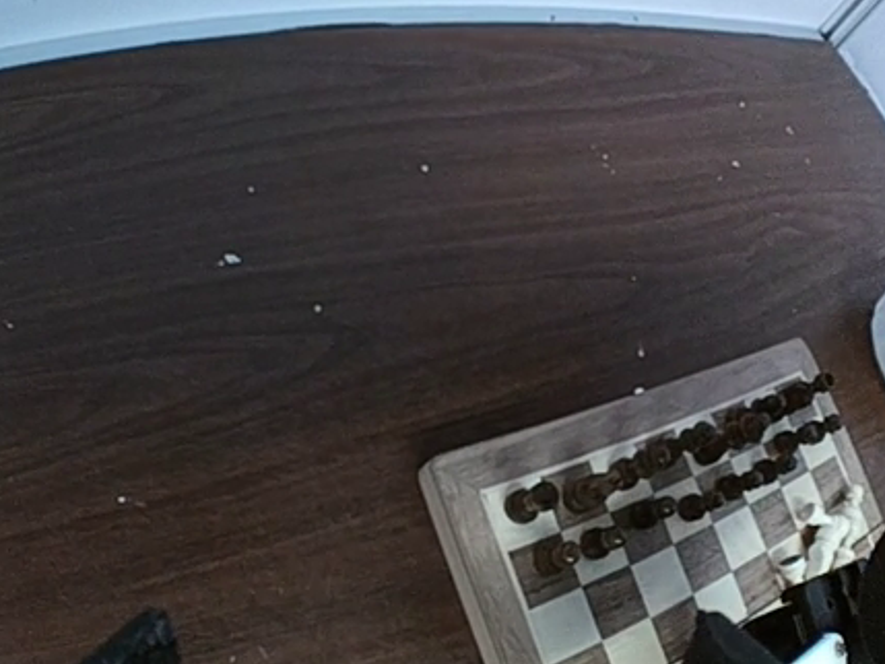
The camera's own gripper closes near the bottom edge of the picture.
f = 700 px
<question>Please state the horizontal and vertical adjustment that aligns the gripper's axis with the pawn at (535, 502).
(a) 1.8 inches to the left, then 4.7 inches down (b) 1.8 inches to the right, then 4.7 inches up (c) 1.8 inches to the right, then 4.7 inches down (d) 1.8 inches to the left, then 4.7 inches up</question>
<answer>c</answer>
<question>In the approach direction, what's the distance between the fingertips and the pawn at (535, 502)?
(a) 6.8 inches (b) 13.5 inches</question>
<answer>a</answer>
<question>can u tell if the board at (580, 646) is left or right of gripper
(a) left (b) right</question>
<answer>b</answer>
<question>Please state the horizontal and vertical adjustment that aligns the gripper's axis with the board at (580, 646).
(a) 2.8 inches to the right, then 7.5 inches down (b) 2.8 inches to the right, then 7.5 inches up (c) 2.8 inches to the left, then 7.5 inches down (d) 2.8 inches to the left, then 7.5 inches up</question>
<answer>a</answer>
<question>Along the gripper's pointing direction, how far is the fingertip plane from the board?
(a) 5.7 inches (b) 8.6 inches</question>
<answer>a</answer>
